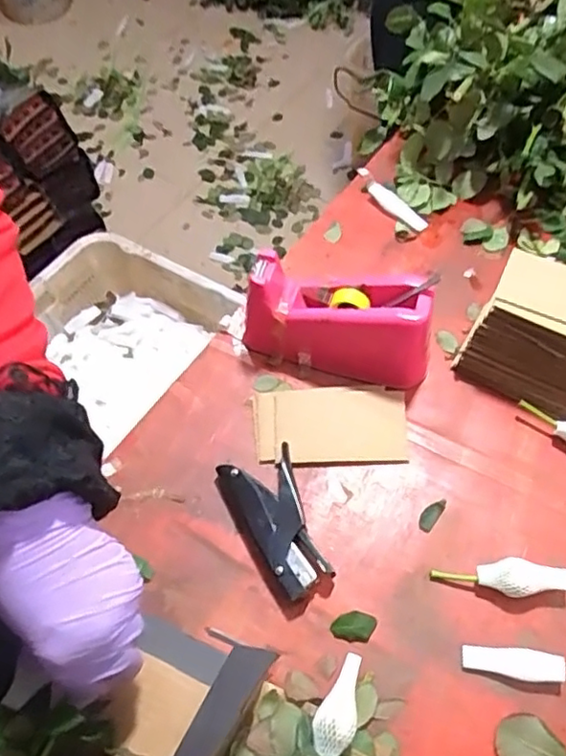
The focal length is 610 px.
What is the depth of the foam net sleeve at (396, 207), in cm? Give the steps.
Endpoints: (368, 183), (422, 232)
Physical size ≈ 9.8 cm
Apparent size = sqrt((422 - 368)^2 + (232 - 183)^2) = 73 px
Depth = focal length * physical size / apparent size = 610 * 9.8 / 73 = 81.9 cm
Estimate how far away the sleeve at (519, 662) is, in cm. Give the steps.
Endpoints: (460, 655), (565, 672)
Physical size ≈ 9.4 cm
Apparent size = sqrt((565 - 460)^2 + (672 - 655)^2) = 106 px
Depth = focal length * physical size / apparent size = 610 * 9.4 / 106 = 54.1 cm
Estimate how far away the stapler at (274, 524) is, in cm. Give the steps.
Endpoints: (238, 467), (289, 606)
Physical size ≈ 14.2 cm
Apparent size = sqrt((289 - 238)^2 + (606 - 467)^2) = 148 px
Depth = focal length * physical size / apparent size = 610 * 14.2 / 148 = 58.5 cm
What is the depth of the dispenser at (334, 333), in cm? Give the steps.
Endpoints: (246, 303), (430, 339)
Physical size ≈ 20.2 cm
Apparent size = sqrt((430 - 246)^2 + (339 - 303)^2) = 187 px
Depth = focal length * physical size / apparent size = 610 * 20.2 / 187 = 65.9 cm
